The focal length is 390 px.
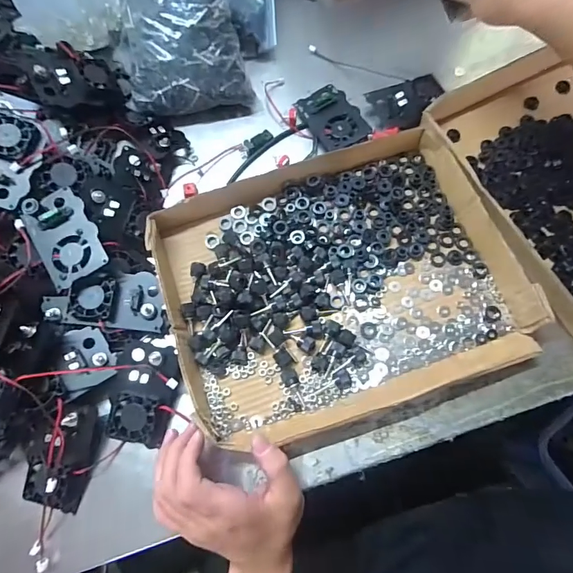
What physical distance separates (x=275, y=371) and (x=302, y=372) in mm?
25

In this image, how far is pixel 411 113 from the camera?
438 millimetres

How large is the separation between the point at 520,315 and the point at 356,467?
20.7 centimetres

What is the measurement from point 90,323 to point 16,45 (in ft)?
1.144

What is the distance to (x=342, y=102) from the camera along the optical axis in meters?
0.448

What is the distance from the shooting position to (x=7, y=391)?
31.1cm

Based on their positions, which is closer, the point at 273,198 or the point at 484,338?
the point at 484,338

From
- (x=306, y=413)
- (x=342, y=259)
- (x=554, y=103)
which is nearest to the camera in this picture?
(x=306, y=413)

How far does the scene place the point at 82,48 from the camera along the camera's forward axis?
1.513ft

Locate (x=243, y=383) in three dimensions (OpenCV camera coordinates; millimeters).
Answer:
(-40, 92, 365)

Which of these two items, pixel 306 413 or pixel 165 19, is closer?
pixel 306 413

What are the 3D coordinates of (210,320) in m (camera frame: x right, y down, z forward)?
(-0.074, 0.033, 0.372)

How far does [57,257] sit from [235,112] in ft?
0.887

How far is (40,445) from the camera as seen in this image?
0.337 m

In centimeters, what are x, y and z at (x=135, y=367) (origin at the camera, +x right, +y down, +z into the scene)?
(-13.7, 7.3, 35.1)

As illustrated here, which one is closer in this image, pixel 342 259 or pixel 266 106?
pixel 342 259

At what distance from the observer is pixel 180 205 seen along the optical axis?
390 millimetres

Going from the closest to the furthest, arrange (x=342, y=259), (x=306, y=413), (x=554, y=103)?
(x=306, y=413) → (x=342, y=259) → (x=554, y=103)

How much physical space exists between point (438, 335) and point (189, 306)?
0.242 meters

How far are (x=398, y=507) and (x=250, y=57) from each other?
0.591 metres

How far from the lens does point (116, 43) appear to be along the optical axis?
1.593 ft

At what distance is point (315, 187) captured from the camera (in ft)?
1.351

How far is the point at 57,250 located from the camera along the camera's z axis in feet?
1.185
